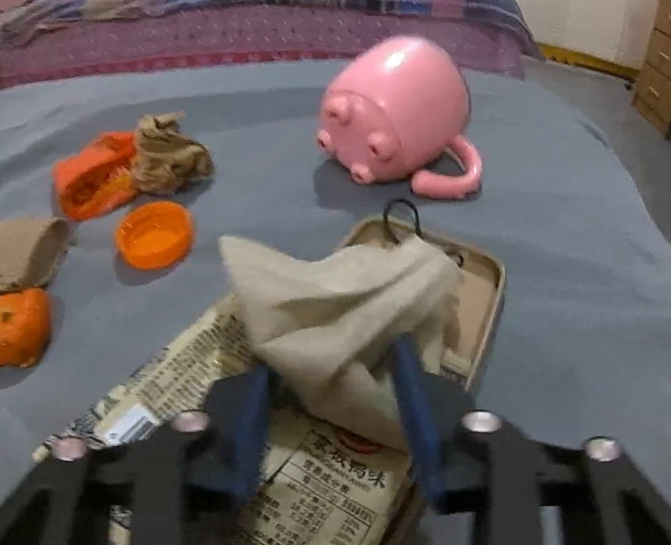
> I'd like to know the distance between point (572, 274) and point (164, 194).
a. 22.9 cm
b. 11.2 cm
a
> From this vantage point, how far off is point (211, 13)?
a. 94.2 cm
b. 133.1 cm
a
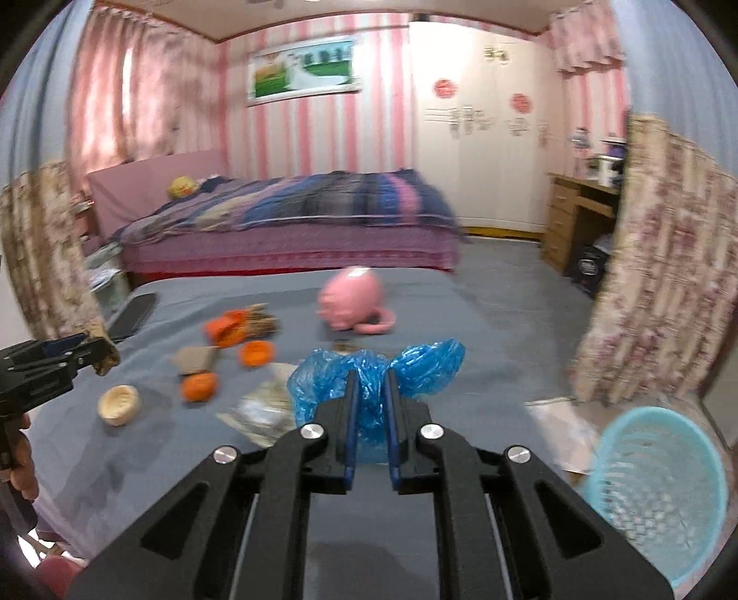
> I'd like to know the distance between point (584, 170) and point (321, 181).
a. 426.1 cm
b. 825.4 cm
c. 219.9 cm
c
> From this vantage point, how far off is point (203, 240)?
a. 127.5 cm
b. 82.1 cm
a
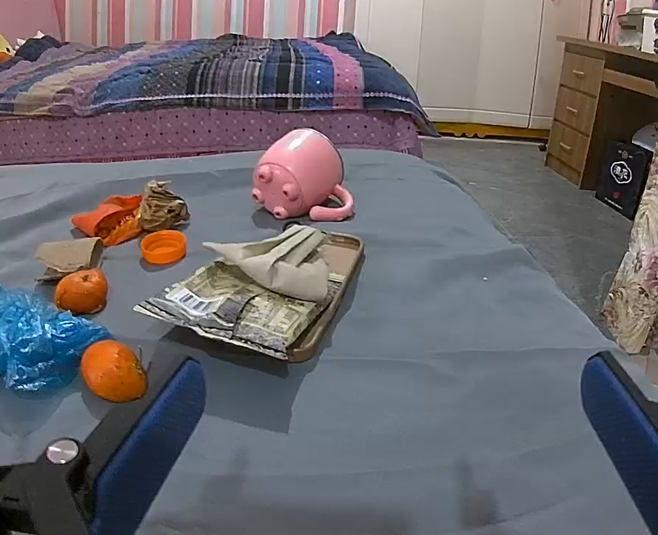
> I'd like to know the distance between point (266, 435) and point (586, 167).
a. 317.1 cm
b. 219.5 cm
b
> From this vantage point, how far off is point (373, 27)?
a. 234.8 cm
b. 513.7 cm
a
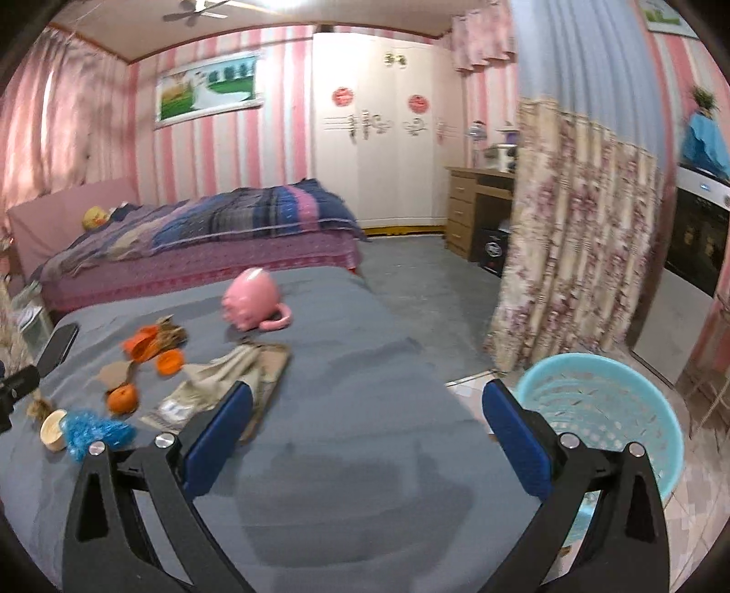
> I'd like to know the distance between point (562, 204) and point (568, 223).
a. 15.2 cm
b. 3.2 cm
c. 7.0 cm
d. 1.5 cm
c
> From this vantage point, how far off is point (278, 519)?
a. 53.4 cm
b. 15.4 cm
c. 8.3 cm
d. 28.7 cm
b
